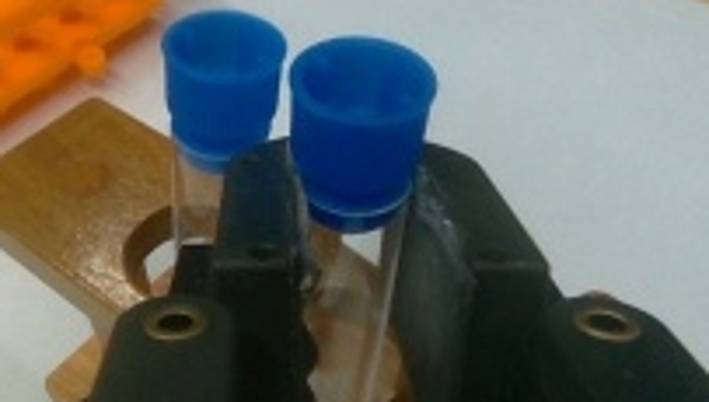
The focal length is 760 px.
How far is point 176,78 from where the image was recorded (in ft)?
0.32

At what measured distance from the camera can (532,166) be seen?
26.4cm

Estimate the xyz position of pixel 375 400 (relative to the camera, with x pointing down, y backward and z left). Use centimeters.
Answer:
(2.3, -9.0, -0.2)

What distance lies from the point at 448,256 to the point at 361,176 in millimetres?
15

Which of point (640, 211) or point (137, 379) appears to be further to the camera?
point (640, 211)

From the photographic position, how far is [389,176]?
0.07 metres

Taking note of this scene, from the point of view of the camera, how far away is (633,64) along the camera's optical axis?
0.30 meters

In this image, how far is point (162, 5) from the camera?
12.67 inches

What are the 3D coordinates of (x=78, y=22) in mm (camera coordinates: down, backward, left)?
(-68, -277, 105)

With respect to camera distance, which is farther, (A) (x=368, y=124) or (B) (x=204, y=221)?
(B) (x=204, y=221)

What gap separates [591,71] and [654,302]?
10.7 cm

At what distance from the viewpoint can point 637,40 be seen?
1.032 ft

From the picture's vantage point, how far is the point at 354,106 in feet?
0.24

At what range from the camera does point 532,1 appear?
0.33 meters

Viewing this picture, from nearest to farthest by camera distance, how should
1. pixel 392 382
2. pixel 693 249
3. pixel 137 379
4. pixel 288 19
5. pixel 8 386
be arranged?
1. pixel 137 379
2. pixel 392 382
3. pixel 8 386
4. pixel 693 249
5. pixel 288 19

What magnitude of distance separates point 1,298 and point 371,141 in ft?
0.61

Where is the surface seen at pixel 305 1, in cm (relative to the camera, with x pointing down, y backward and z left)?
(-8.7, -32.7, 2.2)

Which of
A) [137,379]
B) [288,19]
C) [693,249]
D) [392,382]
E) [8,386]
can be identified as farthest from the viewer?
[288,19]

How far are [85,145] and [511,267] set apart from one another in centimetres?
9.6

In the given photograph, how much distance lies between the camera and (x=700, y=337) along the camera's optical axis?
0.22 meters

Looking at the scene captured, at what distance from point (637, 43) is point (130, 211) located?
0.25 m

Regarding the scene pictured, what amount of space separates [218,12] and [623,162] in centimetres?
19.7

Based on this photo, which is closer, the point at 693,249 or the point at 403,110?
the point at 403,110
